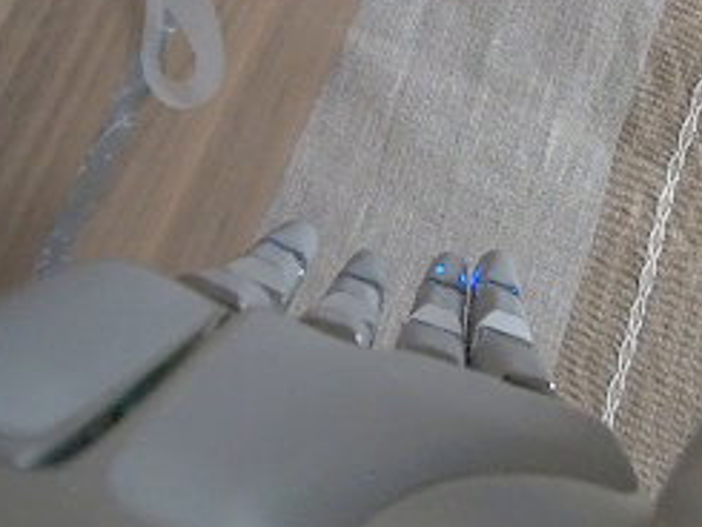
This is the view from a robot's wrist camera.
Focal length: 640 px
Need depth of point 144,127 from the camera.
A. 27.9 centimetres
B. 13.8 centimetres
A
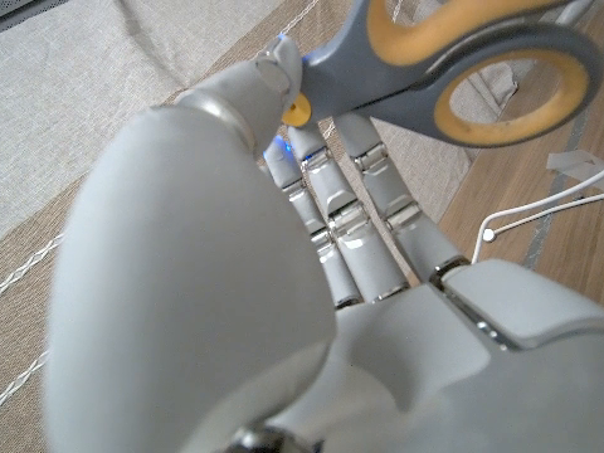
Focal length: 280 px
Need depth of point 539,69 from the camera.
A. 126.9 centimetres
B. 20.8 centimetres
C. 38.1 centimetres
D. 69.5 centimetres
D
